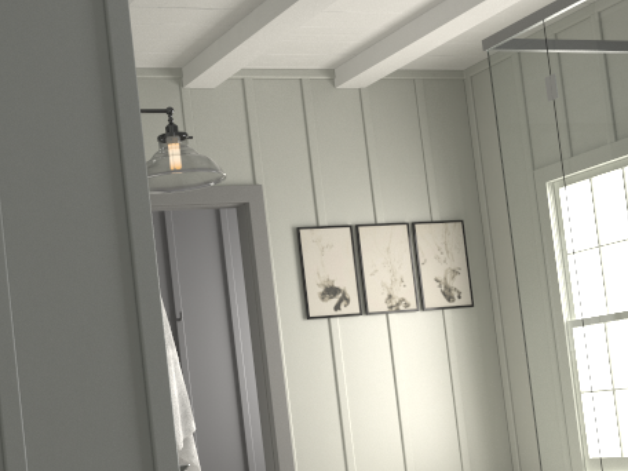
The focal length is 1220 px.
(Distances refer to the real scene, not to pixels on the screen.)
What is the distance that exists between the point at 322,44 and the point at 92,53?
3317 mm

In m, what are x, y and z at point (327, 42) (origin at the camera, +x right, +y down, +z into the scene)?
(0.05, -0.90, 5.94)

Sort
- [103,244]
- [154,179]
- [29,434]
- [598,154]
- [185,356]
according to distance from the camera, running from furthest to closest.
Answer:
[185,356] > [598,154] > [154,179] > [103,244] > [29,434]

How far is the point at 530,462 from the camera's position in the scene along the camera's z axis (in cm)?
642

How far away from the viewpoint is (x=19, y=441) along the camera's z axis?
2.47 metres

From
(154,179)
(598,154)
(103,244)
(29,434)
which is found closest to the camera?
(29,434)

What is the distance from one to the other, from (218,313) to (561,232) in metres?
3.26

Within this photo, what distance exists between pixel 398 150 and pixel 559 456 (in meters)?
2.47

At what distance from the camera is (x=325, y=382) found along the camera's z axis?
6.07m

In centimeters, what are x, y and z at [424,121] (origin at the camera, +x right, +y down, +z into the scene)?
(56, -58, 663)

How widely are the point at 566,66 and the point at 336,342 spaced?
220 cm

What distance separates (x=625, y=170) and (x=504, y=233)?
2.44 m

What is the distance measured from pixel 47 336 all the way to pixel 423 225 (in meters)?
4.11

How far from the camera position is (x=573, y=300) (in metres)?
4.36

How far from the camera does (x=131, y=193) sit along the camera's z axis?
2702 mm

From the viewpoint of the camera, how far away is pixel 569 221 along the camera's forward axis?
4.37 meters

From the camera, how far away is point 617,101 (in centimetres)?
417

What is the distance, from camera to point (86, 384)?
2.58 metres

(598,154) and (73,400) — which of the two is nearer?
(73,400)

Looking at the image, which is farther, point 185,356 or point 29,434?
point 185,356

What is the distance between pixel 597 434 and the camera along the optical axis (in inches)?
168

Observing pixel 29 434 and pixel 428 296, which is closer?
pixel 29 434

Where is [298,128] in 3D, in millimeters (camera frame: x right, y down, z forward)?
(-86, -531, 6258)
